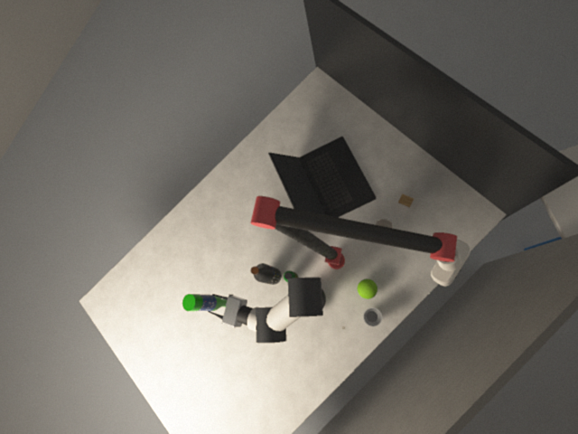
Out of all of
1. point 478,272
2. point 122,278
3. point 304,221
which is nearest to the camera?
point 304,221

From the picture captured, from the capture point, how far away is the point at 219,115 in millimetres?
2786

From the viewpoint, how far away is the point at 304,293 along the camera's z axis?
1047 millimetres

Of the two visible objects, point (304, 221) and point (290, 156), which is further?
point (290, 156)

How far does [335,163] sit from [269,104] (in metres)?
1.28

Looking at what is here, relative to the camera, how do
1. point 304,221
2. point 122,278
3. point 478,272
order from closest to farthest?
point 304,221 → point 122,278 → point 478,272

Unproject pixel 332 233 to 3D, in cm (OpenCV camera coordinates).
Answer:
(10.2, 3.9, 83.5)

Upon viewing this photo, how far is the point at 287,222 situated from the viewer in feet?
2.66

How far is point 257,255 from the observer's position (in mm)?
1639

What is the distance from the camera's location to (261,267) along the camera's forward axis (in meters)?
1.39

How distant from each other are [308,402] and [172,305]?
739 millimetres

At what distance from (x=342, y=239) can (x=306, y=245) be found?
0.54 metres

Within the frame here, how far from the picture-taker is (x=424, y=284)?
1.48 metres

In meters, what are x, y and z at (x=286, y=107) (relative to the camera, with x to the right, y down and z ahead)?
(-0.011, -0.545, 1.784)

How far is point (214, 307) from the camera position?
52.35 inches

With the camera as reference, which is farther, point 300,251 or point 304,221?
point 300,251

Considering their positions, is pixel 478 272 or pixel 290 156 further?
pixel 478 272

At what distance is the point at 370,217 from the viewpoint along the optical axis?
5.184ft

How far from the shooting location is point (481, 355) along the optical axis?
1.07 metres

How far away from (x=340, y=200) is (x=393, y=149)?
1.104ft

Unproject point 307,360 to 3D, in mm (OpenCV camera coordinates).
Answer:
(77, 596, 1495)

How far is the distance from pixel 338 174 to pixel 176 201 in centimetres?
149.6

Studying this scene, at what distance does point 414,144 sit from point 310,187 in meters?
0.51
